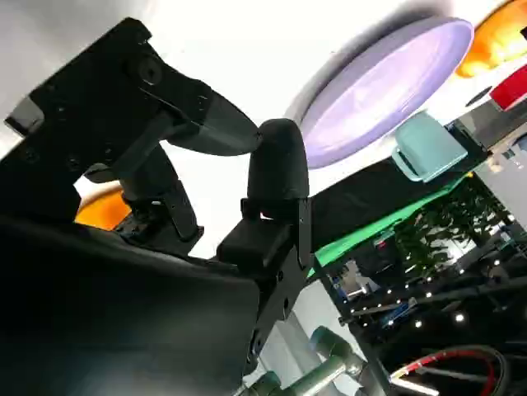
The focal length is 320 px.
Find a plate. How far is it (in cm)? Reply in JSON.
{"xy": [387, 82], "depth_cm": 33.5}
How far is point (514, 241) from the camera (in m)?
4.057
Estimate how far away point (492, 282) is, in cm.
416.5
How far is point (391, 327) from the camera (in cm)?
486.5
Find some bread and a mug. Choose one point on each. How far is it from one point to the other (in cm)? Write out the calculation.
Bread: at (100, 208), depth ~ 23.8 cm
Mug: at (425, 149), depth ~ 49.8 cm
Offset across the image ~ 38.1 cm
Depth offset = 49.8 - 23.8 = 26.0 cm
Straight-line distance = sqrt(offset across the image**2 + depth offset**2) = sqrt(38.1**2 + 26.0**2) = 46.1 cm
